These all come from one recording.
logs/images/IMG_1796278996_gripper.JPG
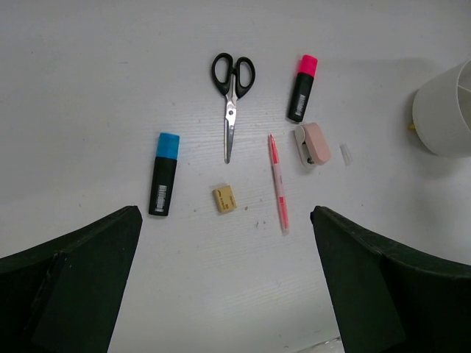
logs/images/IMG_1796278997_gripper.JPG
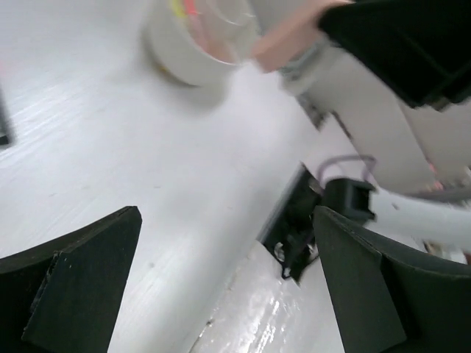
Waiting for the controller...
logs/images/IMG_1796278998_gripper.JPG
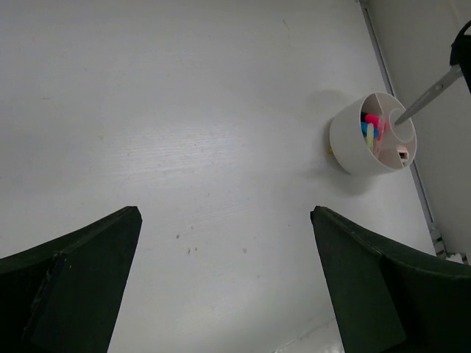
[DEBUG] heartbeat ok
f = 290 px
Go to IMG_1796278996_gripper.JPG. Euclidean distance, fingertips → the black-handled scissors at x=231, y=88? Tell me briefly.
298 millimetres away.
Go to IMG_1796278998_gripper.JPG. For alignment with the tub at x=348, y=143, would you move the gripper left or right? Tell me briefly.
Easy: right.
